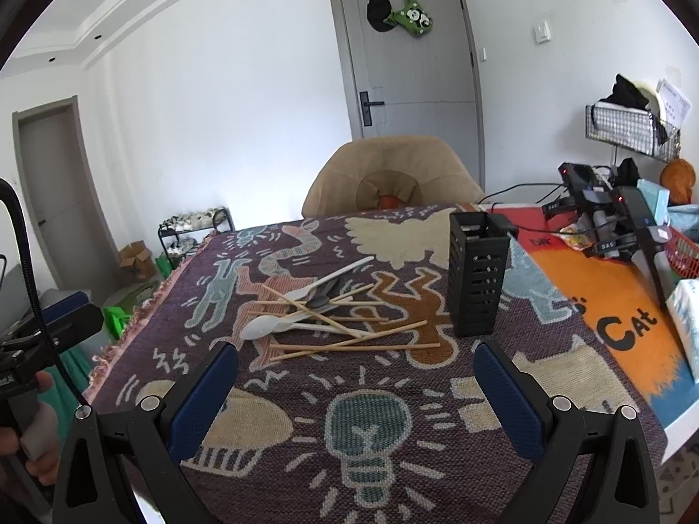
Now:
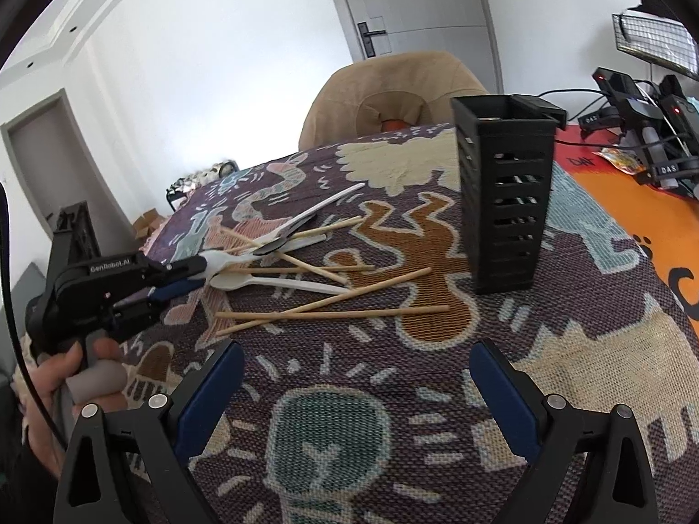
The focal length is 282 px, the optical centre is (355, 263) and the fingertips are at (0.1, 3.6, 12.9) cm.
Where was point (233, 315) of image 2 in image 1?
[282, 347]
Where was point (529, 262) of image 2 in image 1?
[490, 317]
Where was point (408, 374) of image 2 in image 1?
[417, 381]
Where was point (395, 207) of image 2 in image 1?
[399, 277]
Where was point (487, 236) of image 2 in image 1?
[465, 301]
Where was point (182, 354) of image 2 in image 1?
[239, 374]
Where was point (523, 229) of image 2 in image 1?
[488, 297]
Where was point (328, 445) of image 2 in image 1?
[370, 425]
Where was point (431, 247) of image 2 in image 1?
[426, 307]
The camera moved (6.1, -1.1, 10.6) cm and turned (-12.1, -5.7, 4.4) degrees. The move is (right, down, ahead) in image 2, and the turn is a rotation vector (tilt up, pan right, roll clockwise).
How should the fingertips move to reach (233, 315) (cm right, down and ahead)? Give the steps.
Same point in image 1: (282, 347)
Lens distortion: too large to triangulate
Estimated depth ≈ 22.5 cm
Right of the camera ≈ -10.6 cm
Down from the camera ≈ 4.5 cm
From the fingertips = (right, down, depth) - fingertips = (-10.6, 4.5, 22.5) - (0.1, 3.6, 12.9) = (-10.7, 0.9, 9.6) cm
Between the fingers? no
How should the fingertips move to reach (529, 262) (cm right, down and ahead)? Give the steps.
Same point in image 1: (490, 317)
Lens distortion: too large to triangulate
Estimated depth ≈ 16.1 cm
Right of the camera ≈ 11.5 cm
Down from the camera ≈ 0.0 cm
From the fingertips = (right, down, depth) - fingertips = (11.5, 0.0, 16.1) - (0.1, 3.6, 12.9) = (11.4, -3.6, 3.2) cm
Between the fingers? no
